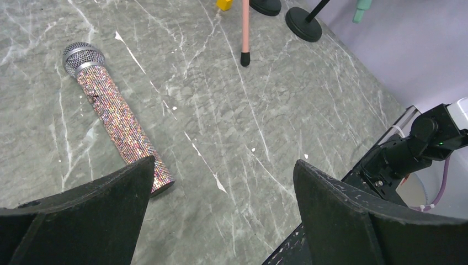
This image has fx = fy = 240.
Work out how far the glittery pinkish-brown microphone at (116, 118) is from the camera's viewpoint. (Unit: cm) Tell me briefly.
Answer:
29.1cm.
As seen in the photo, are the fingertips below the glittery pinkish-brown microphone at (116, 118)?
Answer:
Yes.
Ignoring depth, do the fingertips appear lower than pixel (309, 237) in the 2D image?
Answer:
No.
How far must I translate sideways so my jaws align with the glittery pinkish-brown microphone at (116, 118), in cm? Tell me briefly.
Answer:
Approximately 13.8cm to the left.
